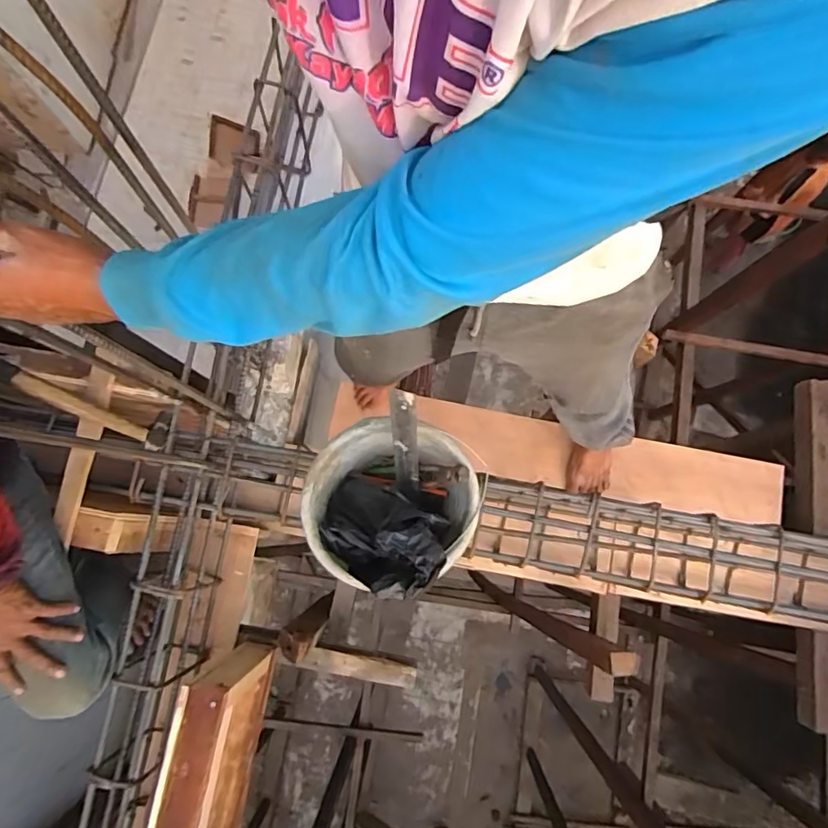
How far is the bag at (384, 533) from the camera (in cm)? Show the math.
Endpoints: (318, 529), (451, 529)
Actual size: about 19.1 cm
Apparent size = 451 - 318 = 133 px
Focal length: about 550 px
Depth = focal length * actual size / apparent size = 550 * 19.1 / 133 = 79.0 cm
